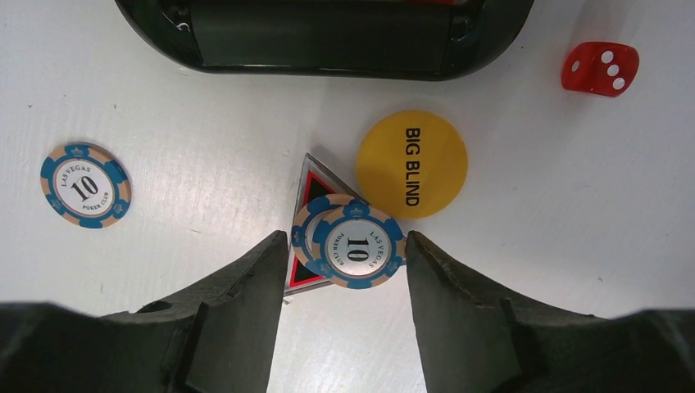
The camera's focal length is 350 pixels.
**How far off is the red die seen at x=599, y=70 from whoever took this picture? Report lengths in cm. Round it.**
12 cm

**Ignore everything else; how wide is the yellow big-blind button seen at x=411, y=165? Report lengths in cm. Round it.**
5 cm

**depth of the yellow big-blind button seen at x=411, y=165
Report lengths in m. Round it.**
0.15 m

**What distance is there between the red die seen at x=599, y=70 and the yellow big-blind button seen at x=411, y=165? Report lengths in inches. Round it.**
3 in

